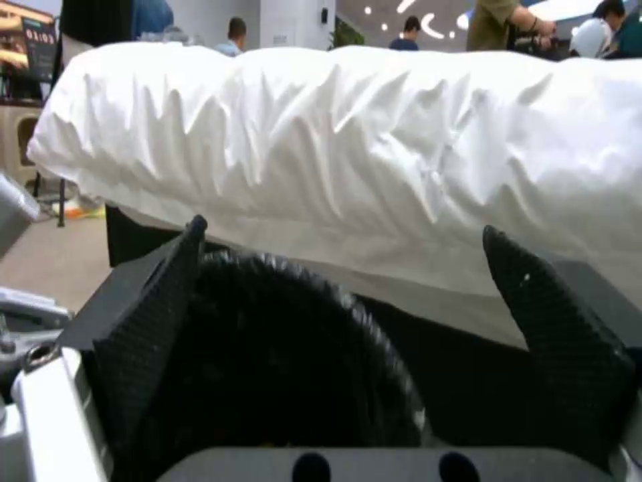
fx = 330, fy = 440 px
**Range to the surface at (607, 106)? No need to be exact.**
about 27 cm

**What's the camera depth reading for the surface at (444, 402)? No need to be exact.**
about 42 cm

**The surface at (225, 208) is further than the surface at (495, 382) by how much? No need to be exact.**
about 8 cm

